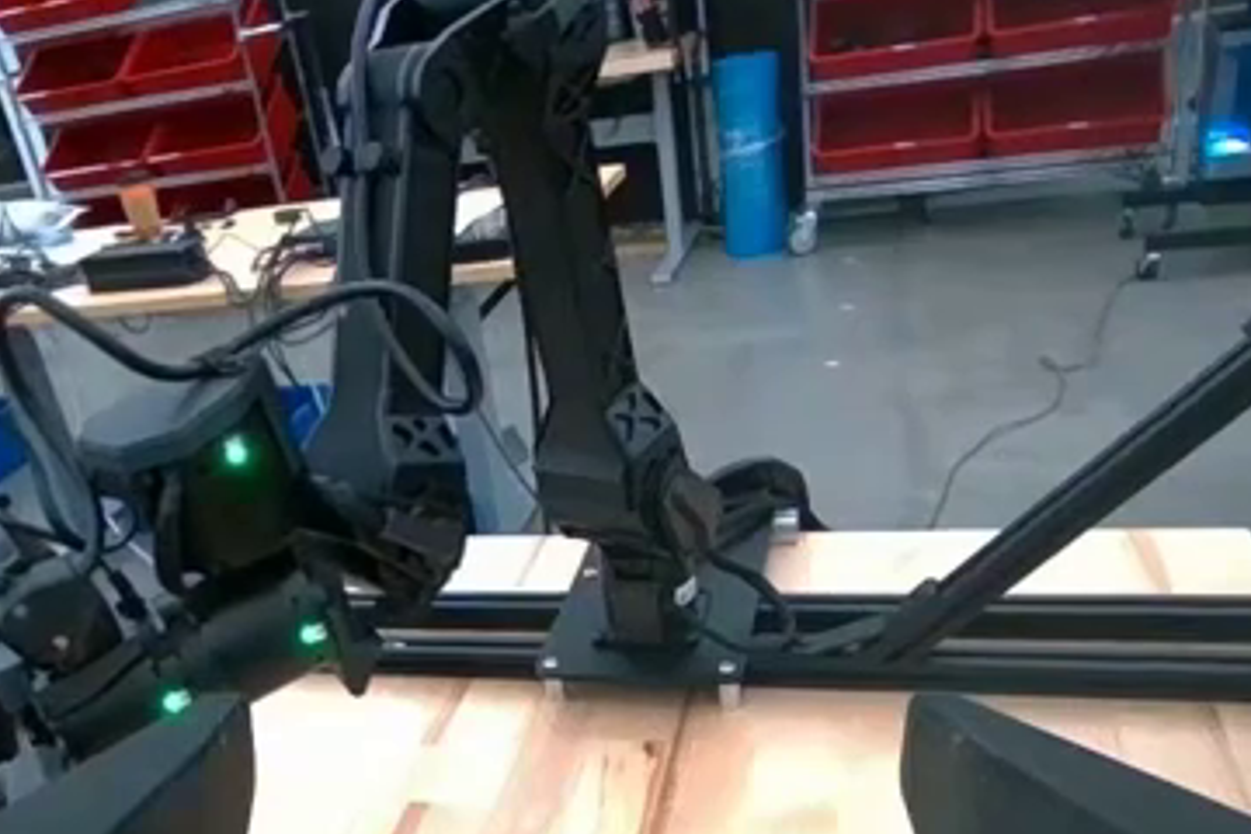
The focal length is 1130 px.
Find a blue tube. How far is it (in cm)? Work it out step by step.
Position in the image: (748, 71)
Edge pixels: (747, 53), (757, 255)
Apparent span = sqrt((757 - 747)^2 + (255 - 53)^2) = 202 px
True span ≈ 76.1 cm
Depth = focal length * true span / apparent span = 1130 * 76.1 / 202 = 425.7 cm
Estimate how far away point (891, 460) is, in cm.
281.9
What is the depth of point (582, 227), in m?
0.553
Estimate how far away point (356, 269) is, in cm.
47.8
